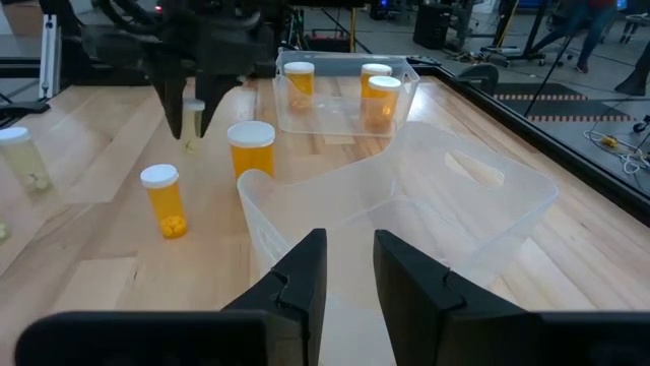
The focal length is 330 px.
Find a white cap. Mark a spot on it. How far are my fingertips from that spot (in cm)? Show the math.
Where the fingertips would meet: at (353, 241), depth: about 10.9 cm
White cap: at (251, 133), depth: about 31.5 cm
Ahead = object depth - fingertip depth = 31.5 - 10.9 = 20.6 cm
Right of the fingertips: about -7.8 cm
Down from the fingertips: about -6.8 cm
Straight-line distance = sqrt(ahead^2 + right^2 + down^2) = sqrt(20.6^2 + (-7.8)^2 + (-6.8)^2) = 23.1 cm
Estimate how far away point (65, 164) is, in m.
0.38
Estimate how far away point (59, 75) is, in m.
0.56
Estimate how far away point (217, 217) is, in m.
0.32
